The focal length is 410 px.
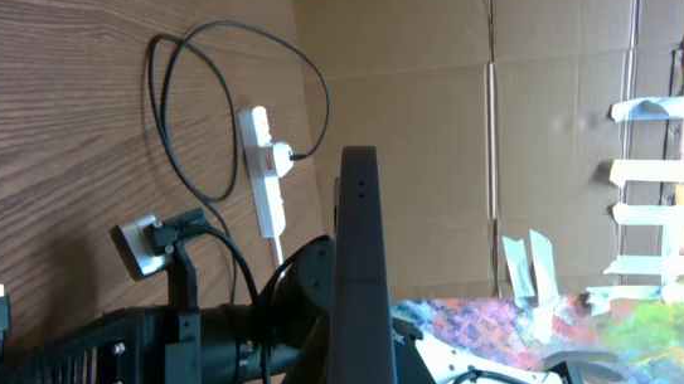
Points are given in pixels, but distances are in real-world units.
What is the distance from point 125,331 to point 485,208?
3.007 ft

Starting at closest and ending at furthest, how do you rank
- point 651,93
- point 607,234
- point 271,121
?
point 271,121, point 651,93, point 607,234

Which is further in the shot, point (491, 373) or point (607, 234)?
point (607, 234)

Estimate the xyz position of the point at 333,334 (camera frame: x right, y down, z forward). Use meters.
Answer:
(-0.001, 0.024, 0.071)

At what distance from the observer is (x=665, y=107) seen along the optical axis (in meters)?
0.886

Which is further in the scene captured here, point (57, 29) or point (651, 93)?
point (651, 93)

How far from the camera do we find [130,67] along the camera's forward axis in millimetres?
391

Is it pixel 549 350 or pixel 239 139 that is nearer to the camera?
pixel 239 139

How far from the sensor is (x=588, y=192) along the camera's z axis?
96.8 centimetres

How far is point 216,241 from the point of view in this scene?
525mm

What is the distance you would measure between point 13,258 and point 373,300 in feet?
0.945

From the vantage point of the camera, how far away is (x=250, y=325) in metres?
0.297

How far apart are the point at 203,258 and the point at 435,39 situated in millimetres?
722

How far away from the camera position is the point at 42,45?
11.86 inches

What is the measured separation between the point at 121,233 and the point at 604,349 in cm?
125.1

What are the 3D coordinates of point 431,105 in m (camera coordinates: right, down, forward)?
(0.215, -0.209, 0.971)

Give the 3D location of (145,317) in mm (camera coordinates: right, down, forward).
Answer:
(-116, 75, 249)

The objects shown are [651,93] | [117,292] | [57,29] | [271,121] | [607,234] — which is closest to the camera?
[57,29]

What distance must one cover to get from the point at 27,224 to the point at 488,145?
0.904 metres

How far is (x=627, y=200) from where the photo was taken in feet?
3.149

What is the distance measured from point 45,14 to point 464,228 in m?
0.930

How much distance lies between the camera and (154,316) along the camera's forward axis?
10.01 inches

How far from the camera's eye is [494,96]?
94.2 centimetres
